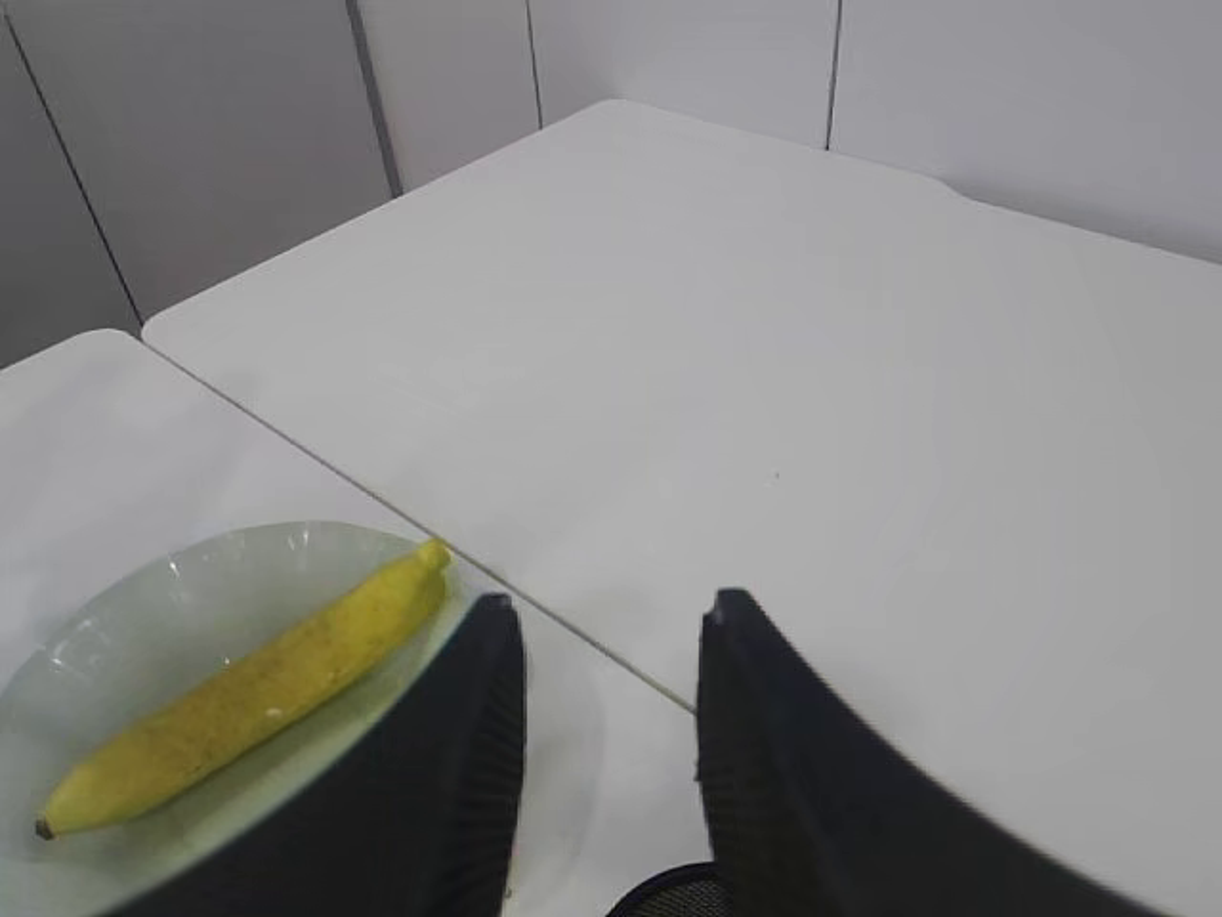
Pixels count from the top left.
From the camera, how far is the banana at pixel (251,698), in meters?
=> 0.428 m
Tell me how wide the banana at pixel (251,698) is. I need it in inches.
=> 1.5 in
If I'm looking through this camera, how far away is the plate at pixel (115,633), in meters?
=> 0.452 m
